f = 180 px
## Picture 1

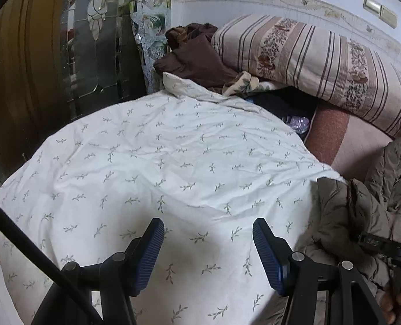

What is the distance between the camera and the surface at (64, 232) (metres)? roughly 0.200 m
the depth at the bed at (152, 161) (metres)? roughly 0.348 m
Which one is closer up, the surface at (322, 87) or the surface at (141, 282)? the surface at (141, 282)
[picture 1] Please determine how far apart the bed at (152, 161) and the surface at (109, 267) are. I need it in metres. roughly 0.295 m
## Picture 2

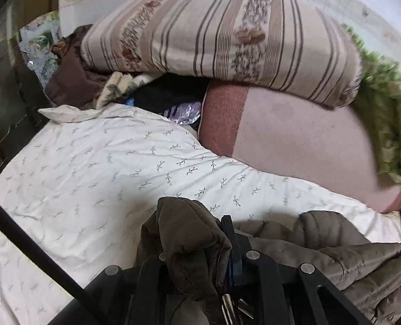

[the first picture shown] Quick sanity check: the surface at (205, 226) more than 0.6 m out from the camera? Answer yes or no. no
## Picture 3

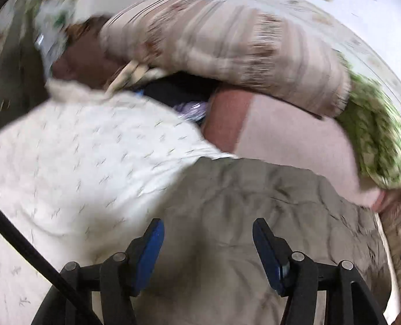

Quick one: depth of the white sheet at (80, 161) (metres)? roughly 0.299 m
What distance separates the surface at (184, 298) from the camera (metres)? roughly 0.126 m
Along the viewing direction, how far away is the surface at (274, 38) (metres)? roughly 0.352 m
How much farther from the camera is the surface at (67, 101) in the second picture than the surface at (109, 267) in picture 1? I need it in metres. 0.357 m
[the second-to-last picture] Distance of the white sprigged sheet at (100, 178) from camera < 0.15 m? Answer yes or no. no
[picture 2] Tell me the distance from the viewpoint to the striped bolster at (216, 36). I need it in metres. roughly 0.303 m
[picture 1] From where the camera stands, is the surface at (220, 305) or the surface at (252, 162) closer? the surface at (220, 305)
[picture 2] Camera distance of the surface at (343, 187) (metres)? roughly 0.364 m
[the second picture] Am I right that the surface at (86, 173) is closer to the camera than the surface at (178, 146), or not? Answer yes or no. yes
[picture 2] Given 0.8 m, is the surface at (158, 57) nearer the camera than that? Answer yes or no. yes
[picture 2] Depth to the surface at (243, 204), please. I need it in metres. roughly 0.353 m
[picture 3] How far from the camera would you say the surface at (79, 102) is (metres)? roughly 0.403 m
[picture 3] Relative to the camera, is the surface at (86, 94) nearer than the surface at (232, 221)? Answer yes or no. no
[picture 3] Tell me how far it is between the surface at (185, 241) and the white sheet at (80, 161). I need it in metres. roughly 0.272 m
